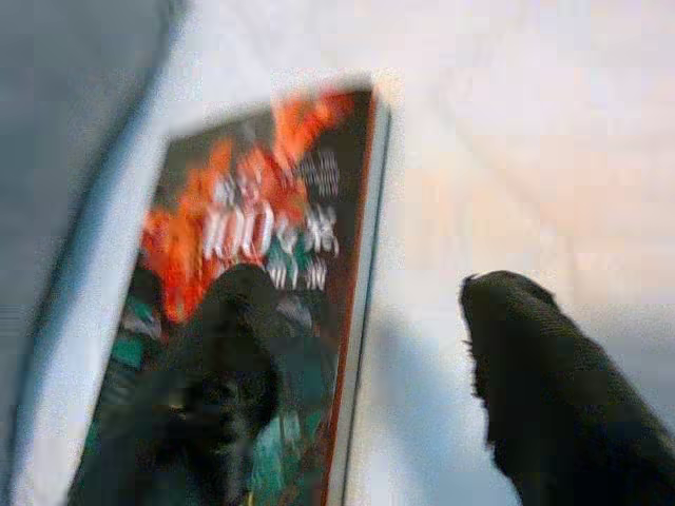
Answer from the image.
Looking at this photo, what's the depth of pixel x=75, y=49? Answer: ~27.3 centimetres
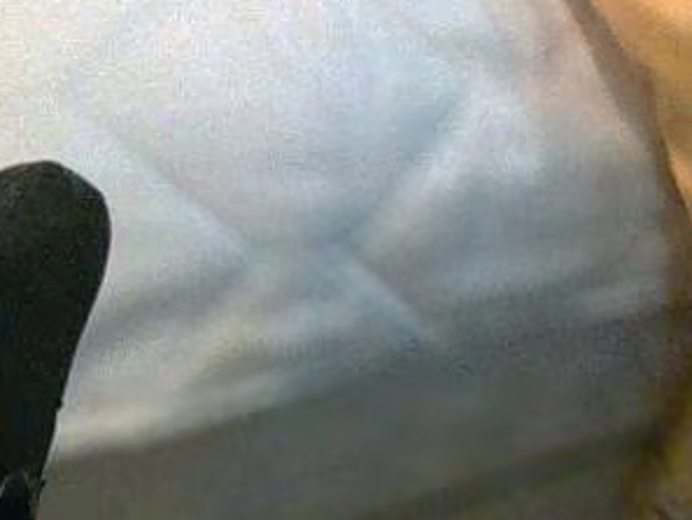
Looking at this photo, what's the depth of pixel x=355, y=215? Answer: ~36.4 centimetres
